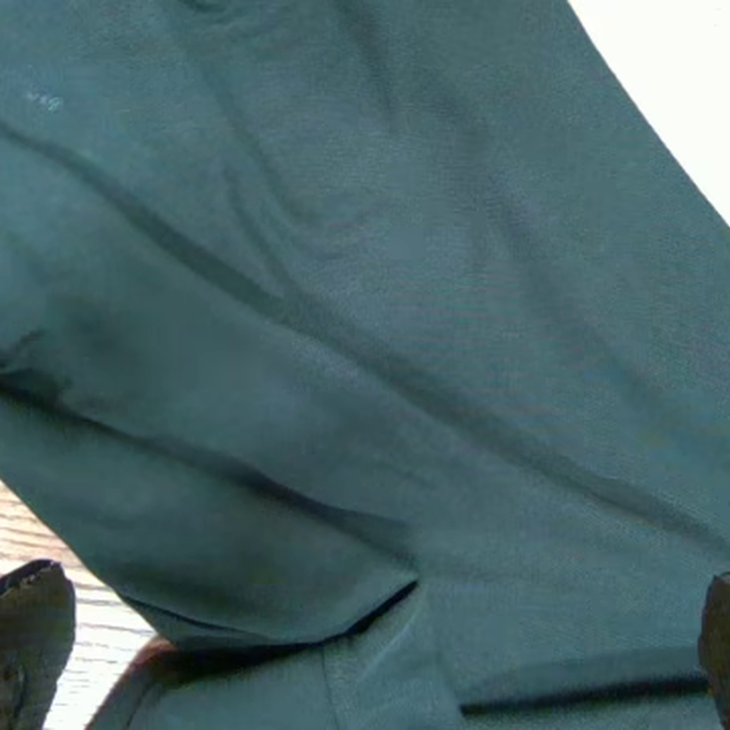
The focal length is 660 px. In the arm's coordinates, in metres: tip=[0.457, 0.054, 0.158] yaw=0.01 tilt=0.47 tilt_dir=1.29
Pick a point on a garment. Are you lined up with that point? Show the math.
Garment: at (337, 317)
Spot straight below the gripper: (326, 450)
Error right in the image: about 0.005 m
Error up in the image: about 0.052 m
Image right, in the arm's axes = (cos(yaw), sin(yaw)) = (cos(0.01), sin(0.01)) = (1.000, 0.010)
Image up, in the arm's axes = (-sin(yaw), cos(yaw)) = (-0.010, 1.000)
Move = error right * image right + error up * image up = 0.005 * (1.000, 0.010) + 0.052 * (-0.010, 1.000) = (0.004, 0.052) m
Goal = tip + move = (0.457, 0.054) + (0.004, 0.052) = (0.461, 0.106) m
Distance to move = sqrt(0.004^2 + 0.052^2) = 0.052 m
Lined up (within 0.02 m)? 0.052 >= 0.02, so no
